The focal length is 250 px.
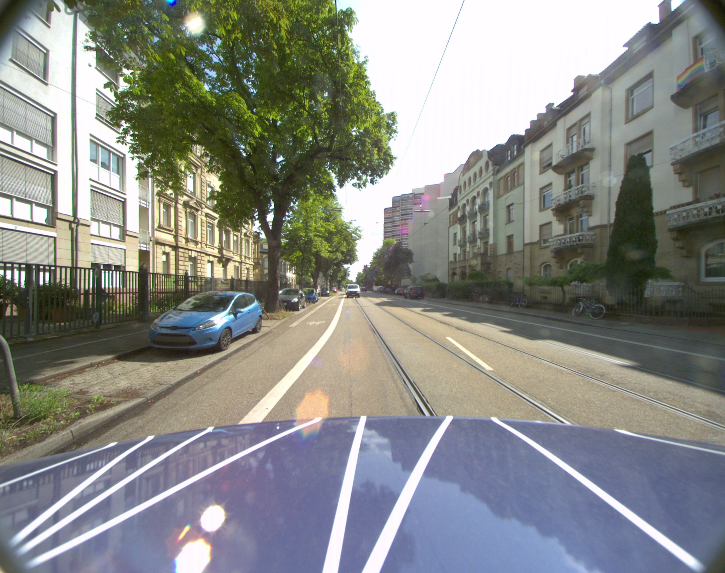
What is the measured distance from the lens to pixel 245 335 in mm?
7891

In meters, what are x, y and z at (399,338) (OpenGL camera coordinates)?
(1.14, -1.56, -8.04)

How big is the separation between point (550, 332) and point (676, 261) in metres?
11.4

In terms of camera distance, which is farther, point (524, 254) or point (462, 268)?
point (462, 268)

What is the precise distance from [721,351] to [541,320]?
613 cm

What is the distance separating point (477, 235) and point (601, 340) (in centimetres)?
2936

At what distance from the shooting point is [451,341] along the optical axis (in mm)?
7726

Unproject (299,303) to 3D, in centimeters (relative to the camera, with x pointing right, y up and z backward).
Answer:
(-417, -92, -1642)

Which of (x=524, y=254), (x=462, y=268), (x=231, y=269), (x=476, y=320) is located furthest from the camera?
(x=462, y=268)

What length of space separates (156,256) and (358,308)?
15.1m

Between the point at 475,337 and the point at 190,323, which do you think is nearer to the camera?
the point at 190,323

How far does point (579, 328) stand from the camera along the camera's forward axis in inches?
419

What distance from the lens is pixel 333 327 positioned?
10500 millimetres

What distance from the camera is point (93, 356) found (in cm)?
579

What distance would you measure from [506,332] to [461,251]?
33266 mm

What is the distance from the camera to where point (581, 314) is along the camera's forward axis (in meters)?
12.7

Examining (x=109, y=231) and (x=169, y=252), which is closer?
(x=109, y=231)

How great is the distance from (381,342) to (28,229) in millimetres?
16080

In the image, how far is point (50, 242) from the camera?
39.2ft

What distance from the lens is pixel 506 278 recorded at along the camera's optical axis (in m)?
29.1

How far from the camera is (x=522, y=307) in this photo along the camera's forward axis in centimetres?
1737

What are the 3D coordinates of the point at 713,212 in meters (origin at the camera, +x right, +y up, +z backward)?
(15.94, 3.49, -11.61)

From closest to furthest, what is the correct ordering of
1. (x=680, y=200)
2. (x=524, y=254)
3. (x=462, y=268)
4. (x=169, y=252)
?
(x=680, y=200), (x=169, y=252), (x=524, y=254), (x=462, y=268)
